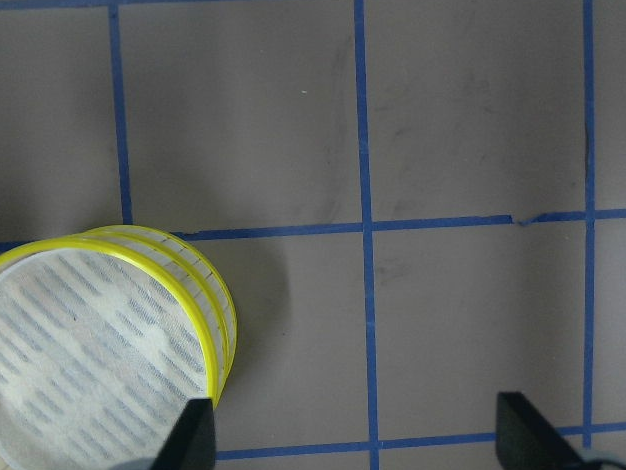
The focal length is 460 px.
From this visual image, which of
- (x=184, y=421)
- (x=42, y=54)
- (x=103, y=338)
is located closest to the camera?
(x=184, y=421)

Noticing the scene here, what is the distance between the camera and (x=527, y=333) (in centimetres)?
49.3

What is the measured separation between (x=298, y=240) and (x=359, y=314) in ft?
0.333

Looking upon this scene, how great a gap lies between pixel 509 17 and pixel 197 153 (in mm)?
344

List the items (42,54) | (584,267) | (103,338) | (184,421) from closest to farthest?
1. (184,421)
2. (103,338)
3. (42,54)
4. (584,267)

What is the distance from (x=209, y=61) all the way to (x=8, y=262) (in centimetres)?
25.5

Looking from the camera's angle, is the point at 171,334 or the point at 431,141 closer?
the point at 171,334

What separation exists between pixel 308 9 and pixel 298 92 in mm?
82

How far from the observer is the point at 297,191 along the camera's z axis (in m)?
0.473

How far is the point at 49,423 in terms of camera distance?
1.308ft

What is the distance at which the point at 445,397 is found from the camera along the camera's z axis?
1.635 feet

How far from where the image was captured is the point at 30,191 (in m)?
0.467

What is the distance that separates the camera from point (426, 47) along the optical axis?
1.516 ft

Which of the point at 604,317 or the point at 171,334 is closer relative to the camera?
the point at 171,334

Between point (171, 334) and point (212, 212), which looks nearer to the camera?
point (171, 334)

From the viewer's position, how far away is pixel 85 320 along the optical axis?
394mm

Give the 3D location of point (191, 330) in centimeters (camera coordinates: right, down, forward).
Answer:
(-10.3, 8.1, 39.6)

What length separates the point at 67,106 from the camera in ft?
1.509

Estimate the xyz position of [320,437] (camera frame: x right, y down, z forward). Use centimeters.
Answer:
(0.8, 21.8, 49.9)

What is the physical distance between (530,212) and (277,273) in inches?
10.73

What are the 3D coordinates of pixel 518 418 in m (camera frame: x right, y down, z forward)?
(0.058, 0.052, 0.129)

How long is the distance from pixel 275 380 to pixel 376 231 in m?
0.190

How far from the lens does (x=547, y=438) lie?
11.6 centimetres
